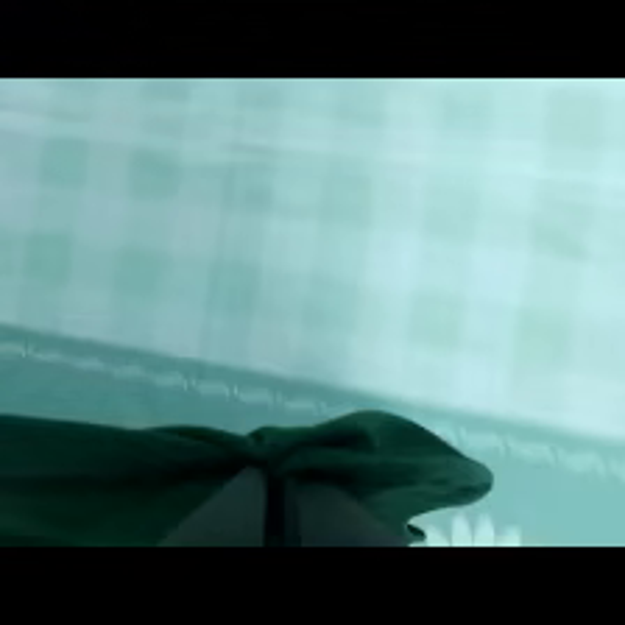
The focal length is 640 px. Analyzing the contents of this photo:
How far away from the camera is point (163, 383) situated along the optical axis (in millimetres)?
518

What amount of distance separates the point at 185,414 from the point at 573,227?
0.332m

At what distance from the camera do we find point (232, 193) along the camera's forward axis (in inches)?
20.43

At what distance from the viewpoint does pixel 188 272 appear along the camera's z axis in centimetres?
52.0

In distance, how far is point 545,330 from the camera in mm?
483

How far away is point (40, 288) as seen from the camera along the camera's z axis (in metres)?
0.533

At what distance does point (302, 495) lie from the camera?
0.526 feet

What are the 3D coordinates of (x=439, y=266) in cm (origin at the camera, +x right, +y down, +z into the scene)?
(13.1, -6.4, 49.6)

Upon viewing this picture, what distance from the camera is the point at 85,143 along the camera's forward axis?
1.755ft

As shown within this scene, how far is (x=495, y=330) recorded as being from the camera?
0.488 meters

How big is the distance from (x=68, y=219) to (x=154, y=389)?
0.161 metres

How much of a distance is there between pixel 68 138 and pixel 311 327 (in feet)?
0.850

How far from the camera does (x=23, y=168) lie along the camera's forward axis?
0.541 metres

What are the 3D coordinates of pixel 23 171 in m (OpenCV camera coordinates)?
(-0.209, -0.149, 0.541)

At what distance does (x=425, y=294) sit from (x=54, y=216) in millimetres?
312

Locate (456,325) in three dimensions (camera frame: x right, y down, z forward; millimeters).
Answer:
(142, -18, 492)

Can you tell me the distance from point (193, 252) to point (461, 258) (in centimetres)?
21.2

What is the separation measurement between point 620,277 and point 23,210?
18.80 inches
